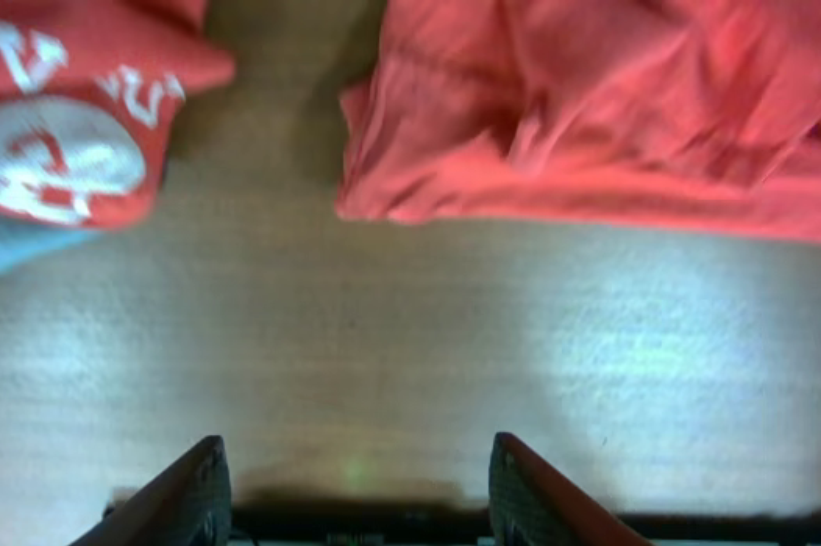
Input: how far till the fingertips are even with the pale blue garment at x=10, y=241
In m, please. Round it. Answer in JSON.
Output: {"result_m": 0.14}
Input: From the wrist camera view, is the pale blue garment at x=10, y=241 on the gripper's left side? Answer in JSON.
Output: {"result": true}
